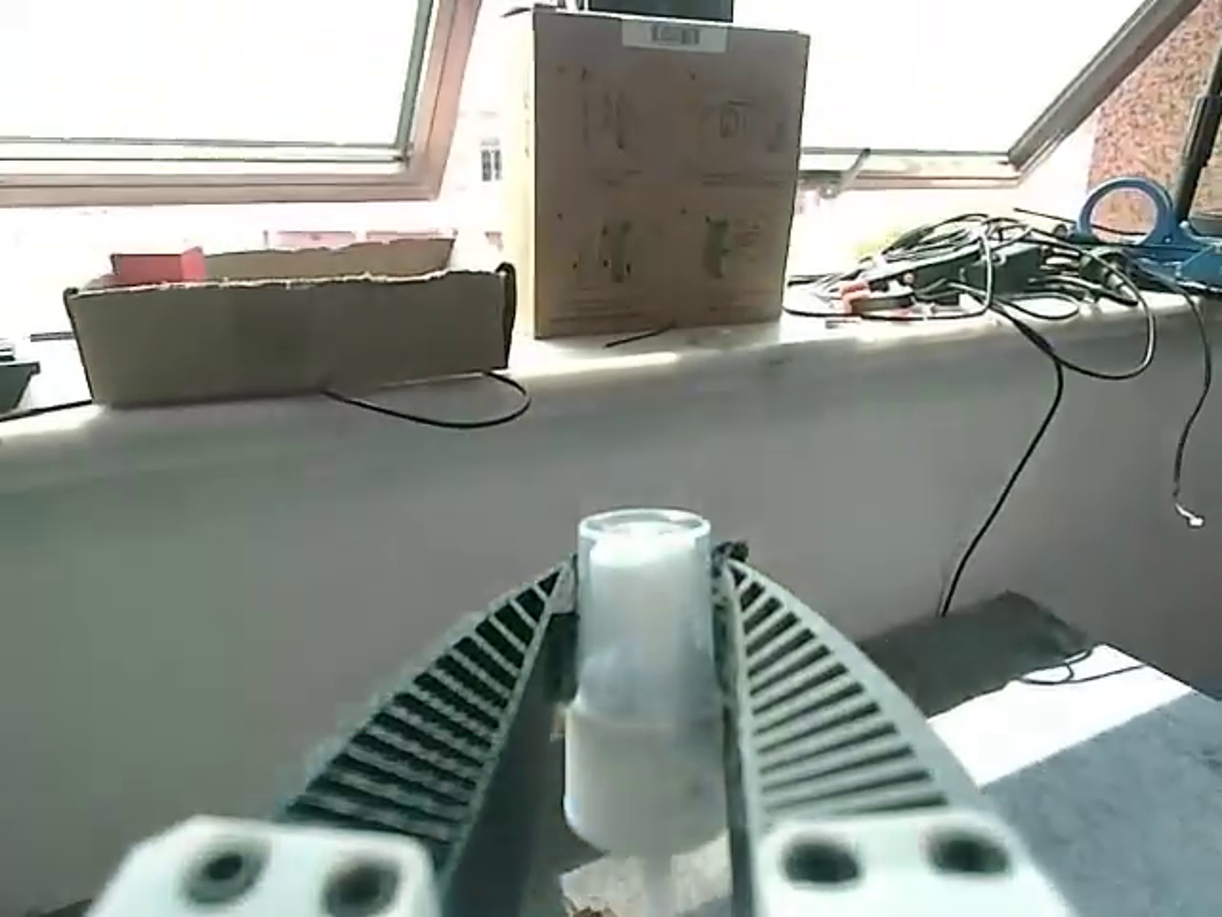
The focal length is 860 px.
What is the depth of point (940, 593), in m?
0.725
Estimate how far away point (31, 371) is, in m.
0.357
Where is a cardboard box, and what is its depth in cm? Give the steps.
Pixel: (655, 128)
Edge pixels: (506, 171), (795, 171)
Apparent span = 795 - 506 = 289 px
Physical span ~ 18.5 cm
Depth = focal length * physical span / apparent span = 860 * 18.5 / 289 = 55.1 cm
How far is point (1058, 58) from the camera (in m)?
1.078
